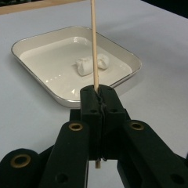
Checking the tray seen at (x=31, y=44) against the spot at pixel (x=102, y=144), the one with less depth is the spot at pixel (x=102, y=144).
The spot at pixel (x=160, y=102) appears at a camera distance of 231 millimeters.
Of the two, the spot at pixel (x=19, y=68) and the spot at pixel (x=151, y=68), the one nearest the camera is the spot at pixel (x=19, y=68).
